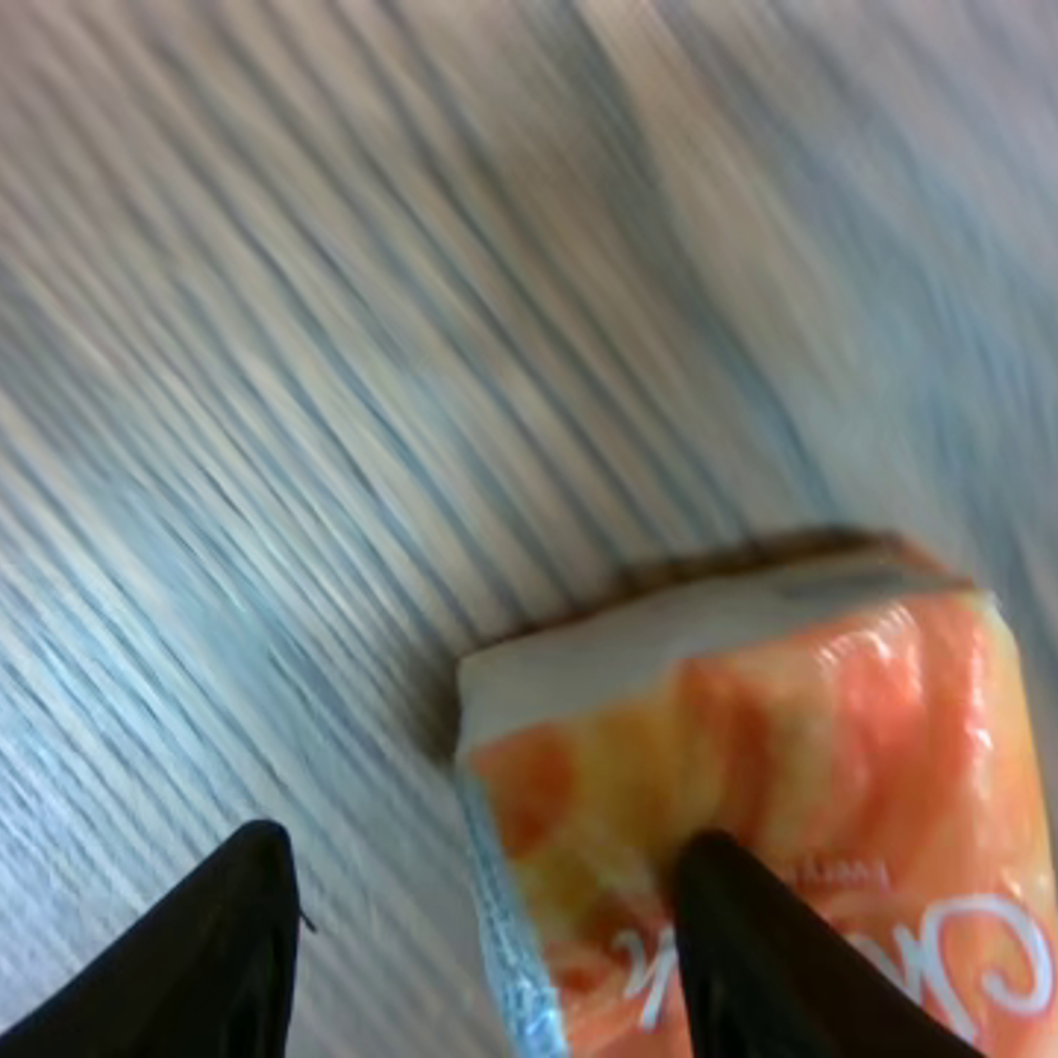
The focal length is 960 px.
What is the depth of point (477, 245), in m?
0.102
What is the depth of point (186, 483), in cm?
11.1
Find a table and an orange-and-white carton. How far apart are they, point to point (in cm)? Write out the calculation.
Table: pixel (7, 354), depth ≈ 11.0 cm
Orange-and-white carton: pixel (768, 794), depth ≈ 9.1 cm
Difference across the image ≈ 9.5 cm
Depth difference = 11.0 - 9.1 = 1.9 cm
Distance = √(difference across the image² + depth difference²) = √(9.5² + 1.9²) = 9.7 cm
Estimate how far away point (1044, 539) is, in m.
0.101
